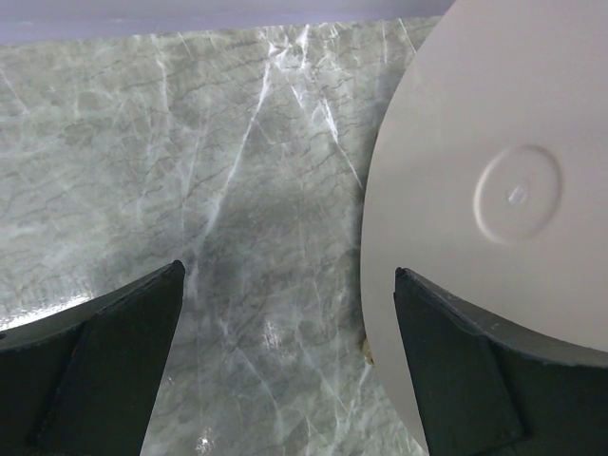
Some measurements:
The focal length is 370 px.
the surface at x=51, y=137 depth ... 0.20 metres
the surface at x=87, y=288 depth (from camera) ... 0.20 metres
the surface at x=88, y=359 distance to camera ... 0.08 metres
